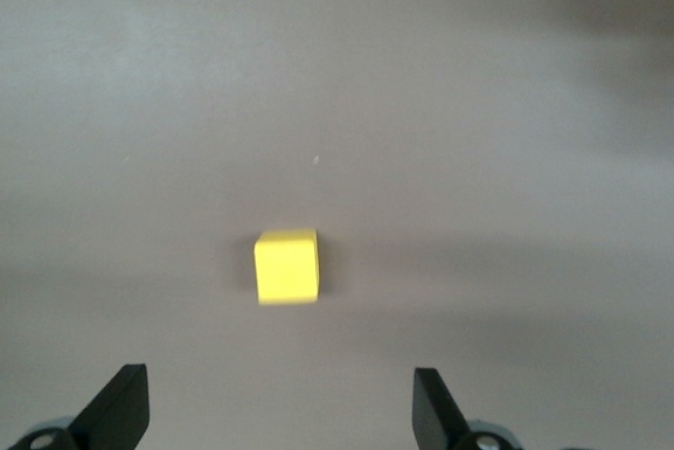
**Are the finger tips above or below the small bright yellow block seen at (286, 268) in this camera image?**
below

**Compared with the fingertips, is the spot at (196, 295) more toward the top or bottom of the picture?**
top

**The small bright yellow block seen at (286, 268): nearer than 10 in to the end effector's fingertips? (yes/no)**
yes

